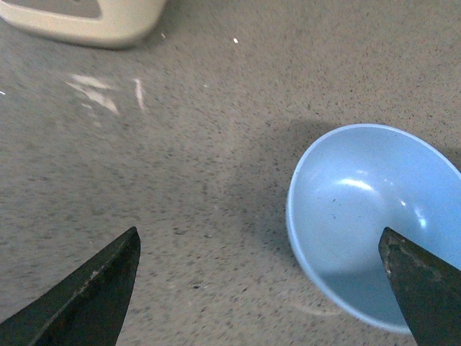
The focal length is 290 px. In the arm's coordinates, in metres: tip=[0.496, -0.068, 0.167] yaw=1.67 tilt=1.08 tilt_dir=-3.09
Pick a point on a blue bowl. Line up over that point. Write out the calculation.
Blue bowl: pixel (367, 178)
Where the gripper would land: (222, 295)
Offset right in the picture ≈ 0.113 m
Offset up in the picture ≈ 0.087 m
Picture right, in the arm's axes = (cos(yaw), sin(yaw)) = (cos(1.67), sin(1.67)) = (-0.099, 0.995)
Picture up, in the arm's axes = (-sin(yaw), cos(yaw)) = (-0.995, -0.099)
Move = offset right · picture right + offset up · picture up = 0.113 · (-0.099, 0.995) + 0.087 · (-0.995, -0.099) = (-0.098, 0.104) m
New position = tip + move = (0.496, -0.068) + (-0.098, 0.104) = (0.398, 0.036) m
Distance to move = √((-0.098)² + 0.104²) = 0.143 m
Lined up before moving (within 0.02 m)? 0.143 ≥ 0.02, so no
